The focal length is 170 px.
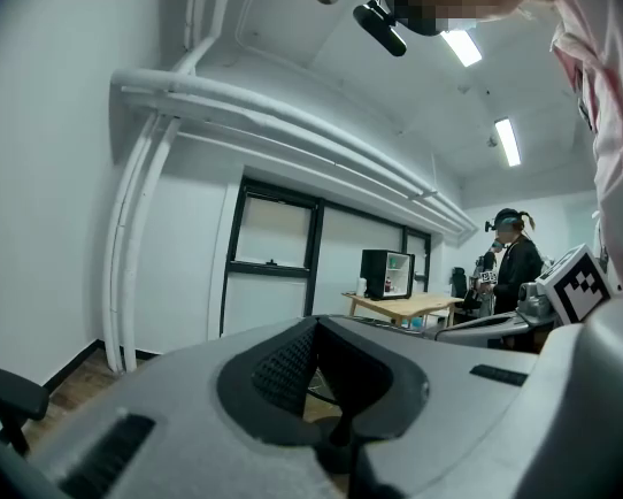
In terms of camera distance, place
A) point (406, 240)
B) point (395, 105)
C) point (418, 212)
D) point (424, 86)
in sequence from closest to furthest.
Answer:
1. point (424, 86)
2. point (395, 105)
3. point (418, 212)
4. point (406, 240)

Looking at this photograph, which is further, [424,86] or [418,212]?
[418,212]

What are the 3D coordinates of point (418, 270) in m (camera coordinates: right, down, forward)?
(2.029, 0.434, 2.985)

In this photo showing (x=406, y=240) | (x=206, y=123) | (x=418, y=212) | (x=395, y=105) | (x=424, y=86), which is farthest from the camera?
(x=406, y=240)

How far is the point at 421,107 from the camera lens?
1.734 metres

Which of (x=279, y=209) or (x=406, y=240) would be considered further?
(x=406, y=240)

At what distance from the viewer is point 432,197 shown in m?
1.944

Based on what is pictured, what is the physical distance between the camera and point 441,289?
2.410 meters

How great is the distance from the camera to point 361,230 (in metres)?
2.333

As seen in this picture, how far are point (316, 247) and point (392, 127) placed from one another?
7.288 ft

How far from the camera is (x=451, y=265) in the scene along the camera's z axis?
3.083m

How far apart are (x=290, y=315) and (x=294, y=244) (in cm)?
80.2

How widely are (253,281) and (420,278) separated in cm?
288.3

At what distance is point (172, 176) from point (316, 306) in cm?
192.8

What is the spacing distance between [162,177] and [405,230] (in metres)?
3.255

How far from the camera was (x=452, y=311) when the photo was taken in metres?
1.691

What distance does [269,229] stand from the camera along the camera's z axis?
5.920ft

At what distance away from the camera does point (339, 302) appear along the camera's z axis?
216.0cm

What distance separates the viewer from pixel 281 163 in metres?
1.512

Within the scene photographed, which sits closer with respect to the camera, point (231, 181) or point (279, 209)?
point (231, 181)

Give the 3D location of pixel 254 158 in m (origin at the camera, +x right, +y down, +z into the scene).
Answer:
(-0.520, -0.819, 1.402)

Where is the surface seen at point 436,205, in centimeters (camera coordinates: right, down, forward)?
(182.6, -61.9, 215.5)

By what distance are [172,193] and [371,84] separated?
2.558 metres
